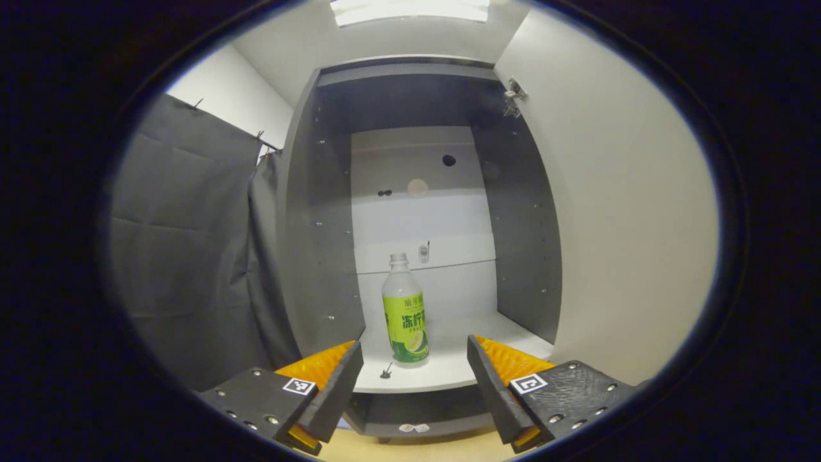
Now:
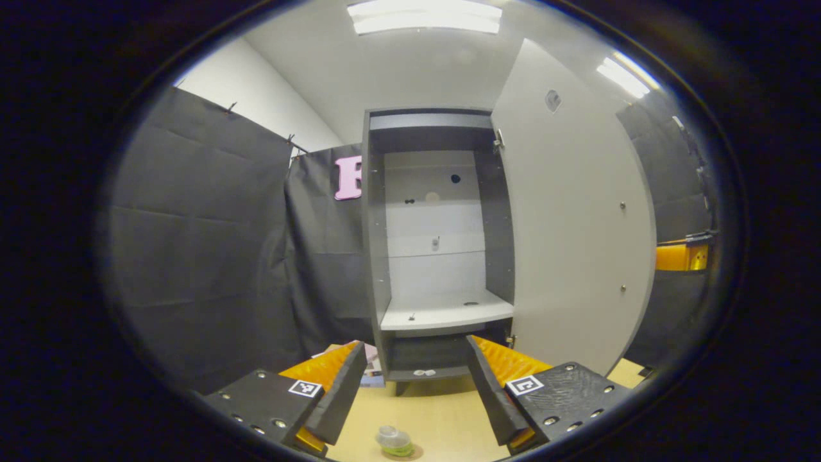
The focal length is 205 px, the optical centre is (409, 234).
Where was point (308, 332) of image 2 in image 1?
[279, 355]
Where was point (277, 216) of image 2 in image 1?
[238, 222]
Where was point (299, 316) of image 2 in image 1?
[268, 340]
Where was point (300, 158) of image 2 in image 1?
[269, 157]
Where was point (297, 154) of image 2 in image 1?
[266, 152]
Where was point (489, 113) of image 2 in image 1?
[491, 65]
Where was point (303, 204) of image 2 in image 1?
[266, 207]
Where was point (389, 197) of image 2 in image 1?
[355, 189]
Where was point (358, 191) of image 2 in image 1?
hidden
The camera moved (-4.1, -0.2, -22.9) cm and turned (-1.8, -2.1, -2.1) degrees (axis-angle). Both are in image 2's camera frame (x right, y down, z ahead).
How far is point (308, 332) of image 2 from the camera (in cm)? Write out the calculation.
In image 1: (279, 355)
Lens distortion: too large to triangulate
Depth by eye ~ 93.3 cm
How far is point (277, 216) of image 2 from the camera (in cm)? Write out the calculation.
In image 1: (238, 222)
Lens distortion: too large to triangulate
Depth by eye ~ 98.7 cm
